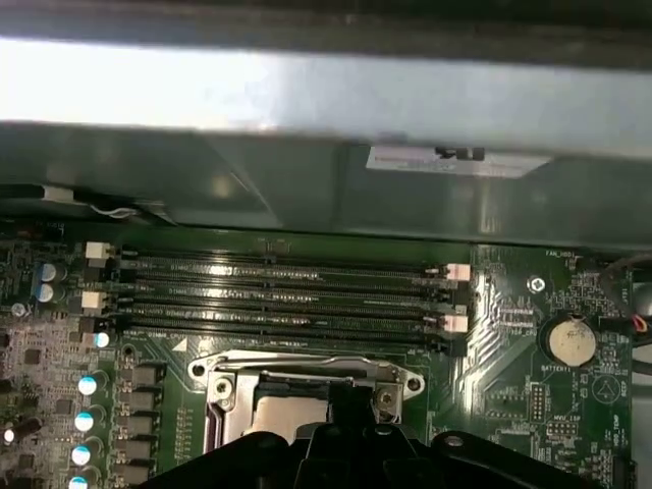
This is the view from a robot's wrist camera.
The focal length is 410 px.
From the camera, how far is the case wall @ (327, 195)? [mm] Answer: 107 millimetres.
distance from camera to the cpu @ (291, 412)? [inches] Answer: 6.6 inches.
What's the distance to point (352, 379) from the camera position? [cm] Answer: 17.1 centimetres.
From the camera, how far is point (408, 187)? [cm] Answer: 9.3 centimetres.
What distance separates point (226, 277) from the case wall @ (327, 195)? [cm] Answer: 8.7 centimetres.
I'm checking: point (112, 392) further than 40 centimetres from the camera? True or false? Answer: False.
